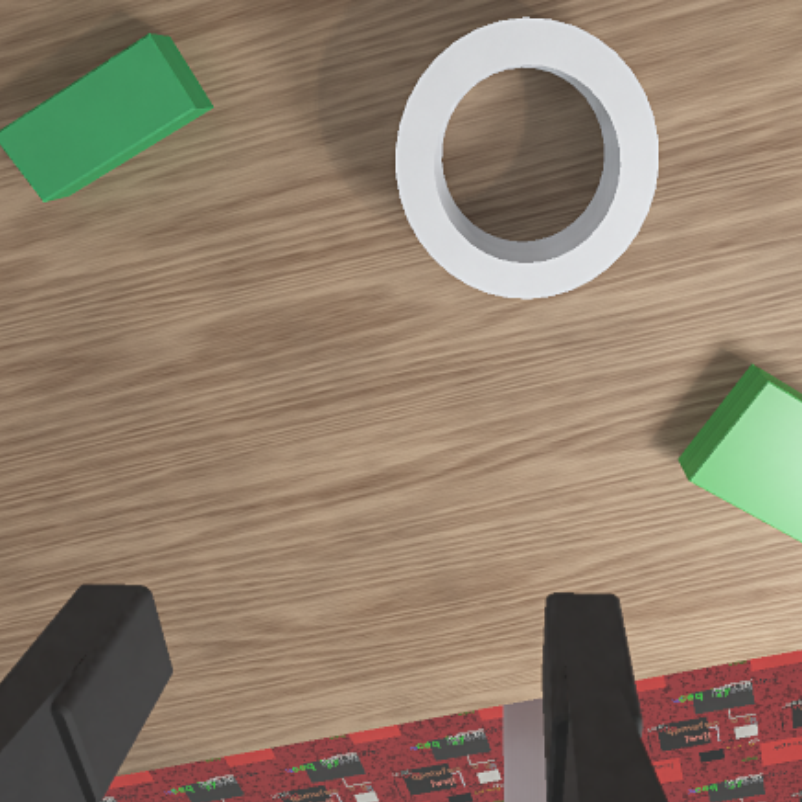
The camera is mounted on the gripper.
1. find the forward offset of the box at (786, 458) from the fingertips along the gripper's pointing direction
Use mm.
approx. 261 mm
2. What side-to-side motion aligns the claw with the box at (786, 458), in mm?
164 mm right
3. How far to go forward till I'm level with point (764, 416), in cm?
approx. 26.1 cm
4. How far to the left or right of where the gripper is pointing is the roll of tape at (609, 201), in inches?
2.4 in right
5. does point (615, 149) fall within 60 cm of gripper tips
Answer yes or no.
yes
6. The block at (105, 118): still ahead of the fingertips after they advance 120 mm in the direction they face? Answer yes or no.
yes
